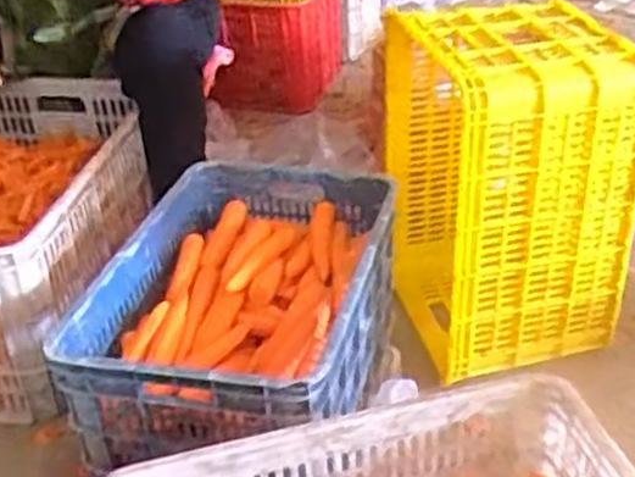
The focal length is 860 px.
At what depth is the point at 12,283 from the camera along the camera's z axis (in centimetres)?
125.6

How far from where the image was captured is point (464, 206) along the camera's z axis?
1.211 m

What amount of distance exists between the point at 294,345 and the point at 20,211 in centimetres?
65.7

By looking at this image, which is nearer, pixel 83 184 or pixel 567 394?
pixel 567 394

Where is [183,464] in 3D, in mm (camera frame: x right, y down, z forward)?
(-136, 231, 901)

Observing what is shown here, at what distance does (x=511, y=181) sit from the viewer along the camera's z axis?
1191 millimetres

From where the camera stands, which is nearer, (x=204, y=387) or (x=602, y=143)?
(x=204, y=387)

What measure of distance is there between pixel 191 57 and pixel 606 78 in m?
0.918

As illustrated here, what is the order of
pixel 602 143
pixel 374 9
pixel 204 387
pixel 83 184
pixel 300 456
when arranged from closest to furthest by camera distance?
pixel 300 456
pixel 204 387
pixel 602 143
pixel 83 184
pixel 374 9

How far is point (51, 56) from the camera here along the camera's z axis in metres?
1.726

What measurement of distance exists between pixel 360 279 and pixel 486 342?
28.8 cm

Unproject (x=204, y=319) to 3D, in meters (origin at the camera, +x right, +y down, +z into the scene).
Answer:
(-0.166, 0.119, 1.293)

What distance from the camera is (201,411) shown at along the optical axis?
1093 mm

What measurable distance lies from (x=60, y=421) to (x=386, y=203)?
0.603 metres

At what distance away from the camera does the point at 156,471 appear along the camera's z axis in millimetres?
895

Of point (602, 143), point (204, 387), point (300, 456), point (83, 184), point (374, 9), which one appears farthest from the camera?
point (374, 9)

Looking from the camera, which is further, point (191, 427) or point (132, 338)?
point (132, 338)

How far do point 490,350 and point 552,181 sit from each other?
30.9 centimetres

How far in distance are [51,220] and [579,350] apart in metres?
0.866

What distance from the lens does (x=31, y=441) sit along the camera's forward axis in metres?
1.365

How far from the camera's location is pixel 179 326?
129.1 cm

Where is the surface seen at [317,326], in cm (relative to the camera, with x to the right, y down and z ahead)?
(0.1, 12.3, 120.8)

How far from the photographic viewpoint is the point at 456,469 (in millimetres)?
1012
